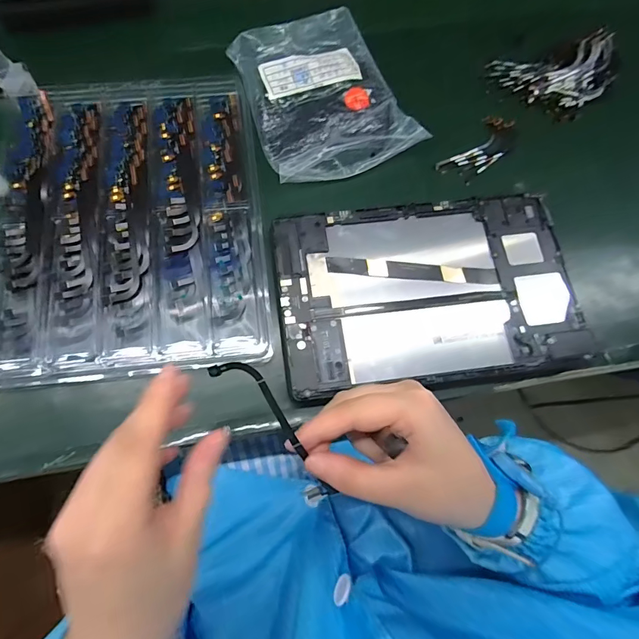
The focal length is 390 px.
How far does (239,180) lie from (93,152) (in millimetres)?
132

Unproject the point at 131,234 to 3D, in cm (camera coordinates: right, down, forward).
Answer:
(-15.6, -7.0, 31.2)

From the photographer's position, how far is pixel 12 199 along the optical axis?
30.5 centimetres

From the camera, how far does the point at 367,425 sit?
0.690 ft

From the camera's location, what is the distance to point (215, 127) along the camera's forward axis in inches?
14.06

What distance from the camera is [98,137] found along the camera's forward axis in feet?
1.098

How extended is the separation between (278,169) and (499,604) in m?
0.353

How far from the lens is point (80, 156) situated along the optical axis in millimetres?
327

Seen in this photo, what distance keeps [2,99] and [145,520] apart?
41.7 centimetres

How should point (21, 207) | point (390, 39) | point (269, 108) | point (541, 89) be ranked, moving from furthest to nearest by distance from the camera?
1. point (390, 39)
2. point (541, 89)
3. point (269, 108)
4. point (21, 207)

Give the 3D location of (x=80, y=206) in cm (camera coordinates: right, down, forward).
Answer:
(-20.2, -9.5, 31.3)

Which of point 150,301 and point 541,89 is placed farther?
point 541,89

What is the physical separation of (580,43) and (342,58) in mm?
251

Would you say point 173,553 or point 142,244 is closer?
point 173,553

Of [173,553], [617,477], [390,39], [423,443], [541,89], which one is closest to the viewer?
[173,553]

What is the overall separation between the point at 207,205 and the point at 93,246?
0.326 ft

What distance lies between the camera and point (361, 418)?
0.693ft

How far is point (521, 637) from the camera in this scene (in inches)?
9.34

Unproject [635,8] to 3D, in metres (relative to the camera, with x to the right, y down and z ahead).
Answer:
(0.529, -0.525, 0.680)

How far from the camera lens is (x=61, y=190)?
0.315m

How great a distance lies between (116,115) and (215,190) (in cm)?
12.1

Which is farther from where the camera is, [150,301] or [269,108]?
[269,108]

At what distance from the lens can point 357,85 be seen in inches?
14.94
